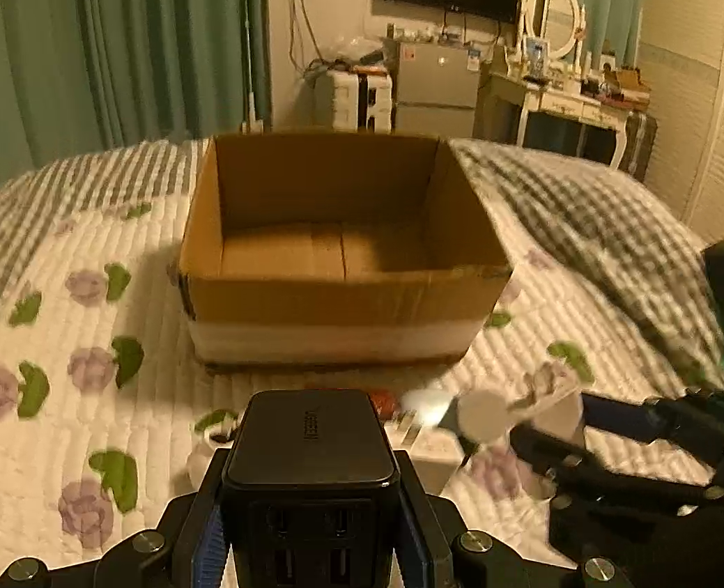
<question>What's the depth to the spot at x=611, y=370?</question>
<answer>336 millimeters.</answer>
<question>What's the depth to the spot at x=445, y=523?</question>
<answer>80 millimeters.</answer>
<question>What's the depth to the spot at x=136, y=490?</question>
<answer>216 millimeters.</answer>
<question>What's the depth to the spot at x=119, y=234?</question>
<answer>413 millimeters.</answer>
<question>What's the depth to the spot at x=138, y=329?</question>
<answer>326 millimeters.</answer>
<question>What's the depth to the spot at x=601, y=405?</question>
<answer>192 millimeters.</answer>
